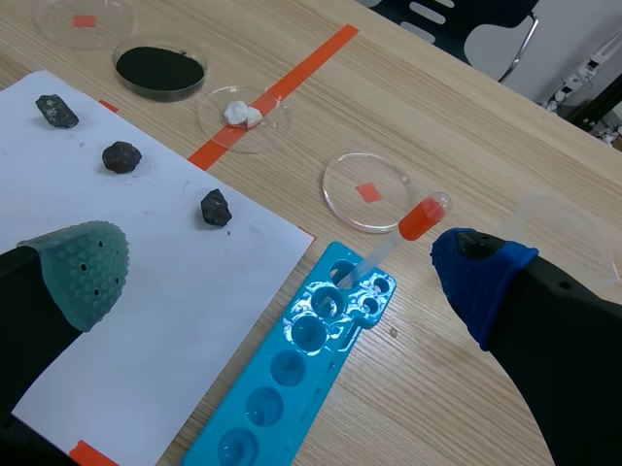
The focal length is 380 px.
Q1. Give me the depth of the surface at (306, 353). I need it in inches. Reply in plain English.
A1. The surface at (306, 353) appears at a camera distance of 8.1 in.

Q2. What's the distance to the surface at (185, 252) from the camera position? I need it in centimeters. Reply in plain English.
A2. In this image, the depth of the surface at (185, 252) is roughly 29.2 cm.

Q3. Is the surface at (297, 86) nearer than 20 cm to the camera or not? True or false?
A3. false

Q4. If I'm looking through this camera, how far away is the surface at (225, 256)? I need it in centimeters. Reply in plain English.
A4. The surface at (225, 256) appears at a camera distance of 29.9 cm.

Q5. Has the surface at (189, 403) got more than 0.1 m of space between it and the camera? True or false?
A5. true

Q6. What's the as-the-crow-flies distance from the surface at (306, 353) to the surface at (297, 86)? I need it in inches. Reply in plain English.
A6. The surface at (297, 86) lies at a distance from the surface at (306, 353) of about 12.3 in.

